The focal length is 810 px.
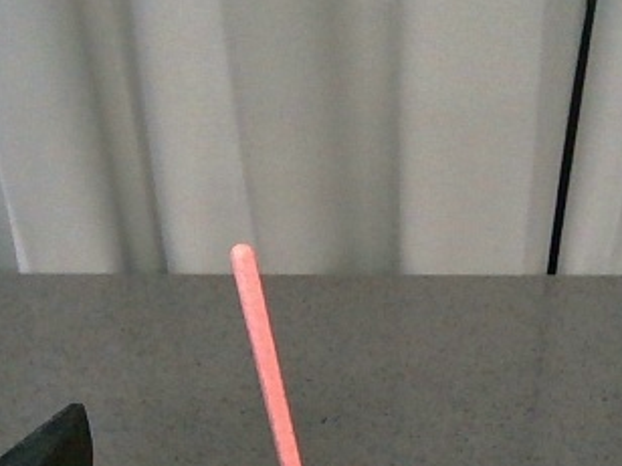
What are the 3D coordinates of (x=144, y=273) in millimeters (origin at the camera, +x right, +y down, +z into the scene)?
(-136, 33, 663)

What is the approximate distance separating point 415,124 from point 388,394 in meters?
0.20

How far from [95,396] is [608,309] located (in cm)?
37.3

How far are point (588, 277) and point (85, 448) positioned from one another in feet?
1.92

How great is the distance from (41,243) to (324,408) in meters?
0.29

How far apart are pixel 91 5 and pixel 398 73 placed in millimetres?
230

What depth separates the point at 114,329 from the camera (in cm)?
59.7

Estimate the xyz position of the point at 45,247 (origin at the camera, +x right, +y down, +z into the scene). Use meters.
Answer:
(-0.216, 0.012, 0.663)

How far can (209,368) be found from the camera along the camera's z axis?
1.811ft

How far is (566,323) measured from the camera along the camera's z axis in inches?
22.81

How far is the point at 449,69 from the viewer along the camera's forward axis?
1.849 ft

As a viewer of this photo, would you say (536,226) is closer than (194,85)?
No

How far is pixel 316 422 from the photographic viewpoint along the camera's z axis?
0.50 m

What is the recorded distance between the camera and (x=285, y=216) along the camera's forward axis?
639 mm

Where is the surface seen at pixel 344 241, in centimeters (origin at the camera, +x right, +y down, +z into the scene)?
(2.8, 0.7, 67.5)

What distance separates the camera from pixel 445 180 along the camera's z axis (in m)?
0.61

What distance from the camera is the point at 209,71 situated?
56.7cm

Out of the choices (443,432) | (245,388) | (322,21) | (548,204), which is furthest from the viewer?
(548,204)

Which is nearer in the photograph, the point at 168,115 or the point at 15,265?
the point at 168,115

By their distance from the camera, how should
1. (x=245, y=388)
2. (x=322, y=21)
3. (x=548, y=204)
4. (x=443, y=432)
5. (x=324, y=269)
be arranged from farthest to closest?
(x=324, y=269) → (x=548, y=204) → (x=322, y=21) → (x=245, y=388) → (x=443, y=432)

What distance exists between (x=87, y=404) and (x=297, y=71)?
0.890 ft

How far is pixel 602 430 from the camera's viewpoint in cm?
48.4

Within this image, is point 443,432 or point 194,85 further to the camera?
point 194,85
